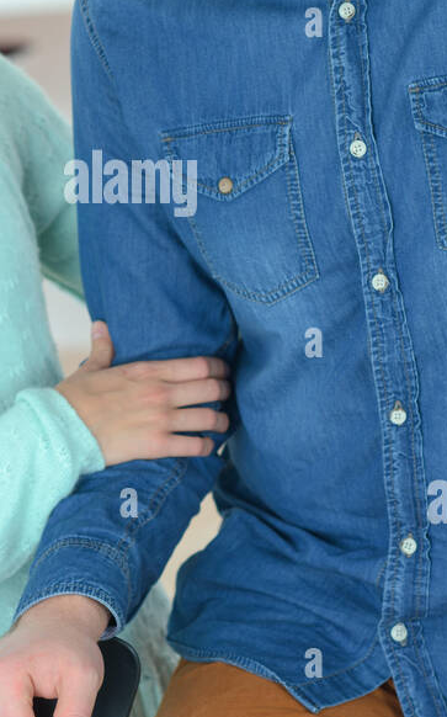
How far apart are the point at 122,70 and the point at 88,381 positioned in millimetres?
266

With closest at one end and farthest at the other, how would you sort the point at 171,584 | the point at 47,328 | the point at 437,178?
the point at 437,178 → the point at 47,328 → the point at 171,584

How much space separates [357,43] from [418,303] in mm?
210

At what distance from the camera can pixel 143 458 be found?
1.44 m

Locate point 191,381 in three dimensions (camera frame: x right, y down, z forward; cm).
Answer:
(-3, 2, 148)

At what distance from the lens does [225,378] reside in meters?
1.53

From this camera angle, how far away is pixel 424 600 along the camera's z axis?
4.63ft

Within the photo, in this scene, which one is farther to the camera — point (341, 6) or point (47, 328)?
point (47, 328)

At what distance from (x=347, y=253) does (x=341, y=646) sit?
32cm

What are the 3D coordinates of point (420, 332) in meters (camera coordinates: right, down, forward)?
(0.15, -0.02, 1.38)

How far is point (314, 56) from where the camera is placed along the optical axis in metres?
1.39

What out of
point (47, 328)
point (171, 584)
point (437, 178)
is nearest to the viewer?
point (437, 178)

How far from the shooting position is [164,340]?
1501mm

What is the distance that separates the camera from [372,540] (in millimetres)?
1456

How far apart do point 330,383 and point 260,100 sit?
0.78 feet

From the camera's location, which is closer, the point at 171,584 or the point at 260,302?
the point at 260,302

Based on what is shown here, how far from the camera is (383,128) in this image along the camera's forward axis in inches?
53.9

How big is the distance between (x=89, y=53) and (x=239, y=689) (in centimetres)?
55

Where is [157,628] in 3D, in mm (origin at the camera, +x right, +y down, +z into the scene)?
(-62, 248, 1618)

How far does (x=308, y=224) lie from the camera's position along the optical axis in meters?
1.40

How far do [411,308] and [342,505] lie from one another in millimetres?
188

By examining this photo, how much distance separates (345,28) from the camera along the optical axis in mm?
1370

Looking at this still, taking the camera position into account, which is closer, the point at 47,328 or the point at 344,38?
the point at 344,38
